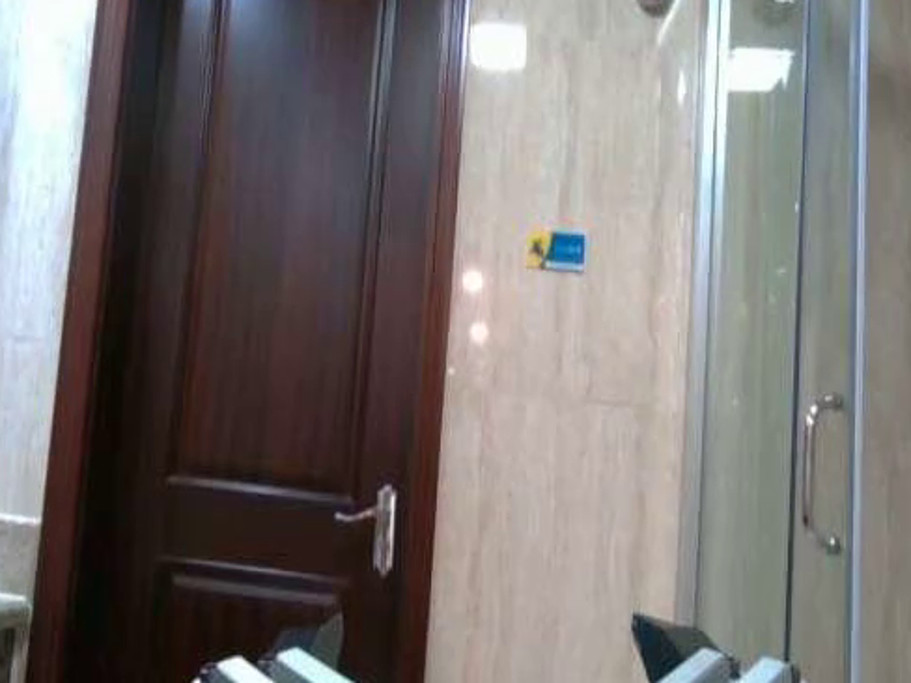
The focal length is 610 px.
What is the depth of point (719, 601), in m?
1.128
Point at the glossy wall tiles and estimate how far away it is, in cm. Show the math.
Position in the image: (499, 51)
Edge pixels: (453, 326), (686, 341)
Size in the image = sqrt((686 - 453)**2 + (341 - 326)**2) = 233 px
True size ~ 46.4 cm
Distance from the camera = focal length * true size / size in the image = 610 * 46.4 / 233 = 121.5 cm
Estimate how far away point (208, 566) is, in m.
1.310
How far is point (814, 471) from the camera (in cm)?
82.7
